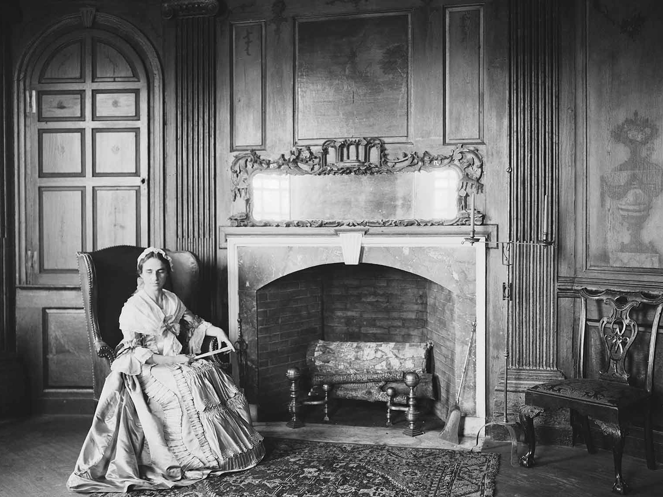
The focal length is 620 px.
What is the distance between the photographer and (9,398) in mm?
4746

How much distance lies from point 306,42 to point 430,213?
1.55 m

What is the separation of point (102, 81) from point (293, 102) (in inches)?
59.5

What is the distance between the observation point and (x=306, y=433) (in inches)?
173

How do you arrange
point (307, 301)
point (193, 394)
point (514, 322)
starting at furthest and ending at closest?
point (307, 301) > point (514, 322) > point (193, 394)

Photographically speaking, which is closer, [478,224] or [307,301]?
[478,224]

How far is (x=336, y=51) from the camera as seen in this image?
177 inches

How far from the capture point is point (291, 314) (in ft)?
16.3

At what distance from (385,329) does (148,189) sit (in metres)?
2.22

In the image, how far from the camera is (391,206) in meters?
4.43

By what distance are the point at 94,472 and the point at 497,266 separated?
9.38ft

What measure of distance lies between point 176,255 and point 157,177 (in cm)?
66

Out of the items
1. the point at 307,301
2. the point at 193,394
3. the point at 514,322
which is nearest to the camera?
the point at 193,394

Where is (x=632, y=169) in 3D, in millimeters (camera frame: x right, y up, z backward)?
(1919, 501, -3934)

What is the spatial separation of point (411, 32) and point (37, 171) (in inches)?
120

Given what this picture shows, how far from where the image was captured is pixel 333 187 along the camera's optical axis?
4496mm

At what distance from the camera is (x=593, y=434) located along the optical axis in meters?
4.06

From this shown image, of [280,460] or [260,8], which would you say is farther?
[260,8]

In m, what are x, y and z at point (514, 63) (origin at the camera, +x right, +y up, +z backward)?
(1.25, 1.26, -4.20)

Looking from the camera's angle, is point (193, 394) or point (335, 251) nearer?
point (193, 394)

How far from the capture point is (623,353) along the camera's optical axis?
149 inches

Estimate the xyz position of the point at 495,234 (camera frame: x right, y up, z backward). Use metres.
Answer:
(1.14, 0.10, -4.28)

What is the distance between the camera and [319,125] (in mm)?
4516
